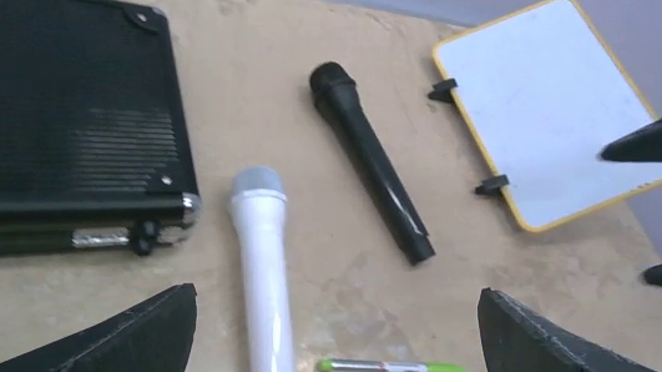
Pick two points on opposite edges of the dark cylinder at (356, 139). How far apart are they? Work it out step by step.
True size ~ 22.8 cm
Edges: (320, 64), (416, 262)
Size in the image = sqrt((416 - 320)**2 + (262 - 64)**2) = 220 px
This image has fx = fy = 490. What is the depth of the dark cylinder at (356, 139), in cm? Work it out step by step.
Depth = focal length * true size / size in the image = 490 * 22.8 / 220 = 50.8 cm
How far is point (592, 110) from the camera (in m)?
0.603
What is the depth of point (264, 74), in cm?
52.1
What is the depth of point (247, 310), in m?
0.361
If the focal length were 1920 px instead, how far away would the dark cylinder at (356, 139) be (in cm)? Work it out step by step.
Depth = focal length * true size / size in the image = 1920 * 22.8 / 220 = 199.0 cm
